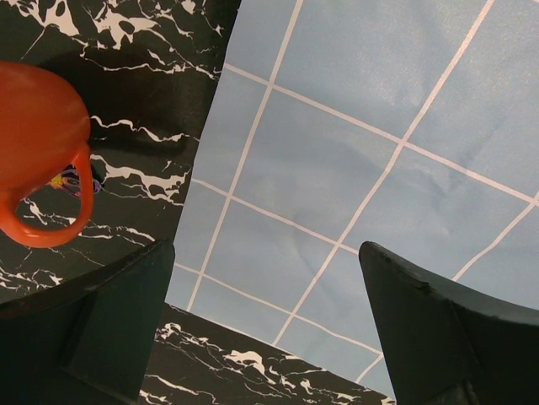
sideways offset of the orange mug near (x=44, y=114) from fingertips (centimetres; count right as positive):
-12.8
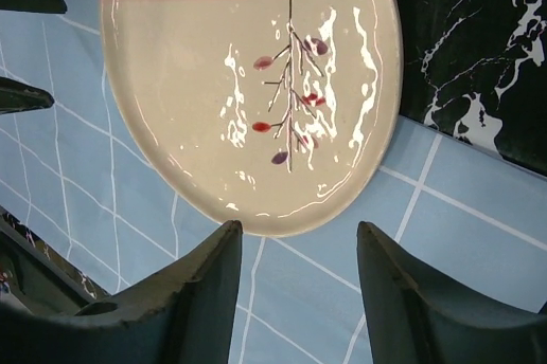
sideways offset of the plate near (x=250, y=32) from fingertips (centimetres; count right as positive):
-2.5
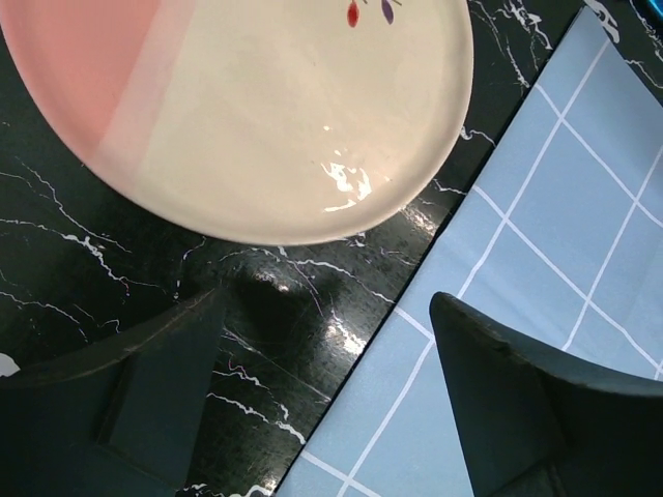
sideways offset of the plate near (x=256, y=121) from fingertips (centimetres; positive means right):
-3.3
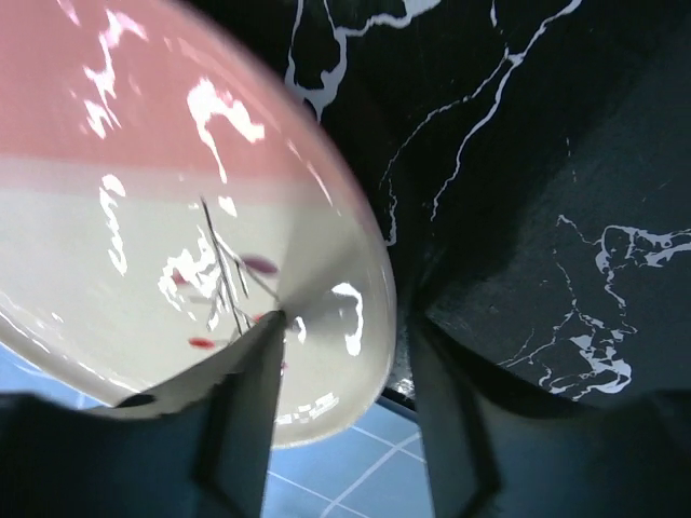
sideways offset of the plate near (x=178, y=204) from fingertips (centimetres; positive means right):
-5.5
